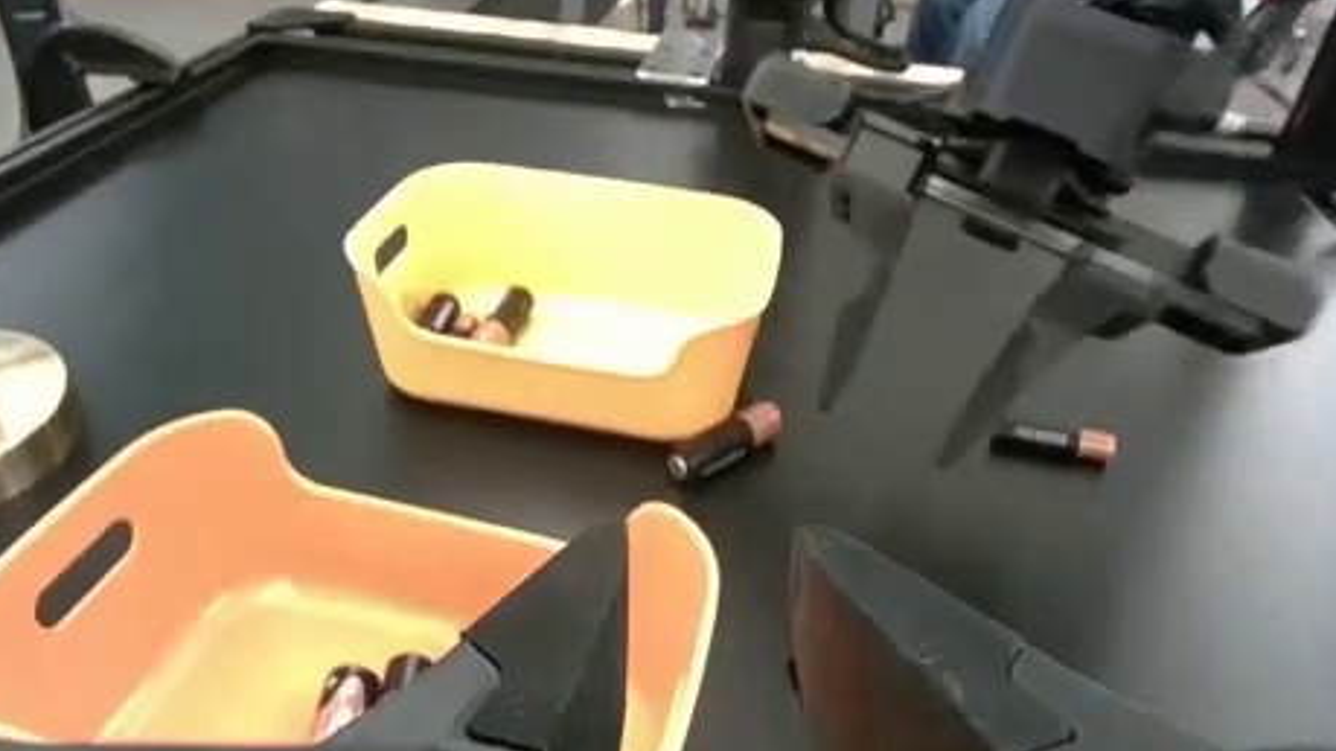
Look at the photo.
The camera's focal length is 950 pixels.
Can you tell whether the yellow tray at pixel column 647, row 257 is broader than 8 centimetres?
yes
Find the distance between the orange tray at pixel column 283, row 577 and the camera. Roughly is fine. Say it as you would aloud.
twenty-nine centimetres
